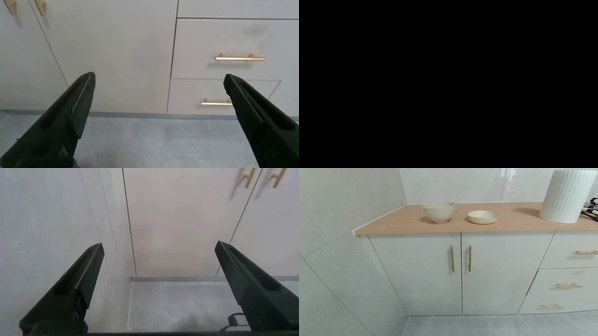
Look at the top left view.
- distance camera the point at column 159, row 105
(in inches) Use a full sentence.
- From the lens, the point at column 159, row 105 is about 32.4in away.
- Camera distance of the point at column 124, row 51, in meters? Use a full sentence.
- The point at column 124, row 51 is at a depth of 0.584m.
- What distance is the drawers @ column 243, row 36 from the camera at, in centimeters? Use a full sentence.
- From the viewpoint of this photo, the drawers @ column 243, row 36 is 53.6cm away.
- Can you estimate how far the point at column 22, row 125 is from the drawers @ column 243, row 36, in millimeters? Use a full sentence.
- Measured point to point, the drawers @ column 243, row 36 and the point at column 22, row 125 are 1013mm apart.
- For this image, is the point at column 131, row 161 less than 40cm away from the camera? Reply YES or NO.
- NO.
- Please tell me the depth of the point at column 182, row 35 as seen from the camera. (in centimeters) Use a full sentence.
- The camera is separated from the point at column 182, row 35 by 53.6cm.
